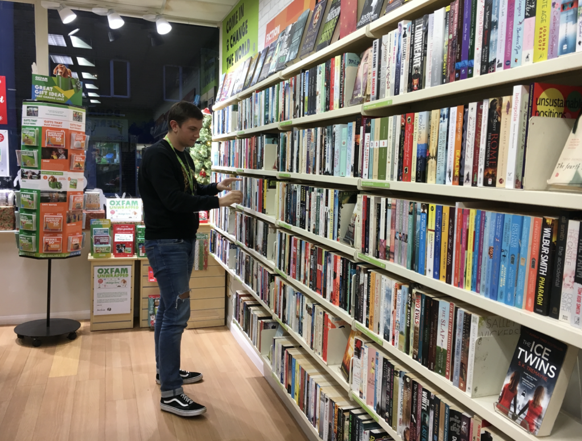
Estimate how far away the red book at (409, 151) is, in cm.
162.3
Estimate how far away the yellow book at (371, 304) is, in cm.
187.1
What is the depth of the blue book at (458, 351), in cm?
140.1
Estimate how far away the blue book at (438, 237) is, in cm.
147.9
